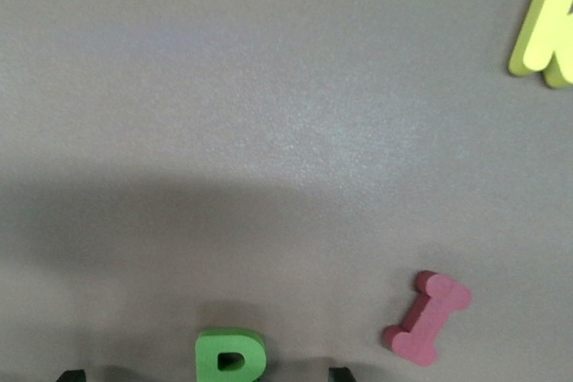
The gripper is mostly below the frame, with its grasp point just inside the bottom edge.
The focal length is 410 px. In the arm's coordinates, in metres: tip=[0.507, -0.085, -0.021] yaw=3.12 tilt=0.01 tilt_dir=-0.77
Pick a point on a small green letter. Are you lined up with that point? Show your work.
Small green letter: at (229, 352)
Going straight down, the gripper lands at: (208, 376)
Error right in the image ≈ 0.010 m
Error up in the image ≈ 0.015 m
Image right, in the arm's axes = (cos(yaw), sin(yaw)) = (cos(3.12), sin(3.12)) = (-1.000, 0.022)
Image up, in the arm's axes = (-sin(yaw), cos(yaw)) = (-0.022, -1.000)
Move = error right * image right + error up * image up = 0.010 * (-1.000, 0.022) + 0.015 * (-0.022, -1.000) = (-0.010, -0.015) m
New position = tip + move = (0.507, -0.085) + (-0.010, -0.015) = (0.497, -0.100) m
Distance to move = sqrt((-0.010)^2 + (-0.015)^2) = 0.018 m
Lined up (within 0.02 m)? 0.018 < 0.02, so yes
